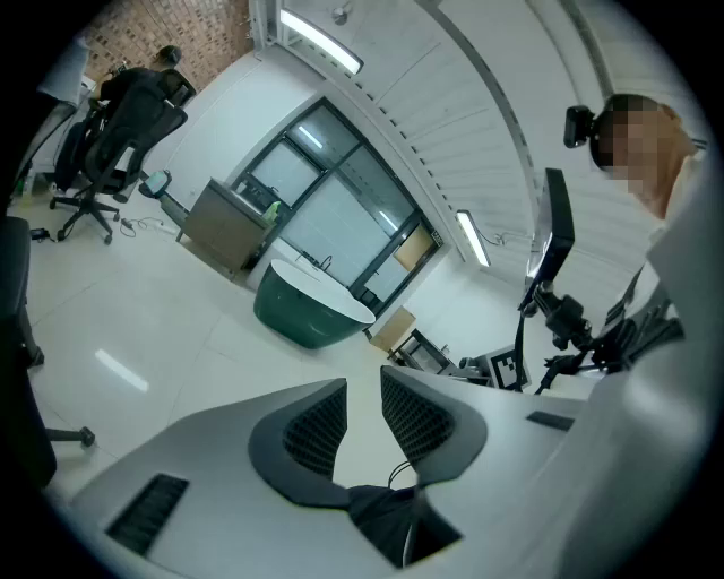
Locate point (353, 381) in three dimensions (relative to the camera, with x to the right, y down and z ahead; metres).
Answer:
(-0.113, 1.066, 1.768)

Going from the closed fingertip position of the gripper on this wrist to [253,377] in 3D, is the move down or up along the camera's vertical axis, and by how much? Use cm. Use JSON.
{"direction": "down", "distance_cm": 54.1}

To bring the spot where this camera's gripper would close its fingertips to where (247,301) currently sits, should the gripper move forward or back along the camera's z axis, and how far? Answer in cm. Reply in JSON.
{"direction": "forward", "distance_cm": 142.5}

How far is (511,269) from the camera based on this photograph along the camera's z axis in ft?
8.390

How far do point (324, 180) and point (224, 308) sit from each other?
2.125m

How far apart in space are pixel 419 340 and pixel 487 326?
130.6 cm

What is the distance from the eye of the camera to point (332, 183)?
7.752 ft

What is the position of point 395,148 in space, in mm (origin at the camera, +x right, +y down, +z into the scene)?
(460, -2007, 2060)

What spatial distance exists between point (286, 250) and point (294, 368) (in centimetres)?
149.9

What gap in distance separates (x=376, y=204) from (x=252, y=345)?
2672mm

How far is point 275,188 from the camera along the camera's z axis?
210.7 cm

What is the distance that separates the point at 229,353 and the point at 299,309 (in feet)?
2.161

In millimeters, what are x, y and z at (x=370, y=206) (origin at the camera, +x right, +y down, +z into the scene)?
(115, -1357, 2715)

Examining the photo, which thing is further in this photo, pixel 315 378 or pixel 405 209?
pixel 405 209

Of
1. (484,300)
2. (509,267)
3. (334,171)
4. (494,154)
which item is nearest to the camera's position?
(494,154)

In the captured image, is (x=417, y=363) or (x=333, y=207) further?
(x=417, y=363)

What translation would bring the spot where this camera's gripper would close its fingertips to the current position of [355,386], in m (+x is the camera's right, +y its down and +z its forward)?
(-0.094, 1.042, 1.613)

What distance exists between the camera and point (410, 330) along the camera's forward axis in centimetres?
364.6

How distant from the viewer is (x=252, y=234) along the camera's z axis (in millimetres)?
1465

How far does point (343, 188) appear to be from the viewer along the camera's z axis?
8.038 ft

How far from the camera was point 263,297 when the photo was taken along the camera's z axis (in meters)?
1.436

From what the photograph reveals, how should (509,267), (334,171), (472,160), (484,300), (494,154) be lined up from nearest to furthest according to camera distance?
(494,154), (472,160), (334,171), (509,267), (484,300)

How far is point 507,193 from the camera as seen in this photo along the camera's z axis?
1.562 meters

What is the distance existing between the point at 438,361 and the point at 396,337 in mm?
1059

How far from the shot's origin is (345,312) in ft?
6.789

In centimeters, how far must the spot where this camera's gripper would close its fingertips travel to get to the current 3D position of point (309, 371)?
156.3

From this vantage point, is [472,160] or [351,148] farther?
[351,148]
